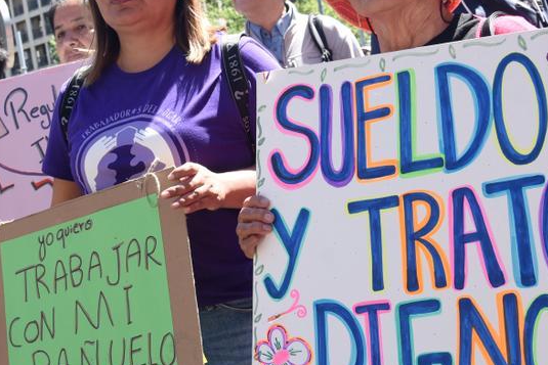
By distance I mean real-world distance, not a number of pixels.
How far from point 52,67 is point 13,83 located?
0.79 ft

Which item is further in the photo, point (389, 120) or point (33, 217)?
point (33, 217)

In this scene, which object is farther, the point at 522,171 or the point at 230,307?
the point at 230,307

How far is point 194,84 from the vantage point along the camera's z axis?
7.72 ft

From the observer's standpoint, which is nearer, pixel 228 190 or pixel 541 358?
pixel 541 358

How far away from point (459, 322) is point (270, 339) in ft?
1.32

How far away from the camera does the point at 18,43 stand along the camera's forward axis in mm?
8304

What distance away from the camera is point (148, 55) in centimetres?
245

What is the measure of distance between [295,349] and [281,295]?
112mm

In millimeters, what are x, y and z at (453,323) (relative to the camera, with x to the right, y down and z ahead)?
(339, 268, 1812)

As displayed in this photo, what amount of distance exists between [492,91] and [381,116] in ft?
0.75

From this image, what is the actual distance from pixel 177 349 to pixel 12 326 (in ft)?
1.99

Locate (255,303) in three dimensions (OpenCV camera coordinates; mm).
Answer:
(-41, 257, 2001)

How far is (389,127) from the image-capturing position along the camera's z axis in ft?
6.27

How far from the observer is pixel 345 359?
190 centimetres

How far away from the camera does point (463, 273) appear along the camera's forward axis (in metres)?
1.81

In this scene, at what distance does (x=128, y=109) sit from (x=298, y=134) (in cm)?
56

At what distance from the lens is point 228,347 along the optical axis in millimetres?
2306

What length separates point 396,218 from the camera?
6.17ft

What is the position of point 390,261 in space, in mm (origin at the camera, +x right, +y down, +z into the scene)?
(231, 156, 1877)

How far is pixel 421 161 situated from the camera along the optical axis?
187 cm
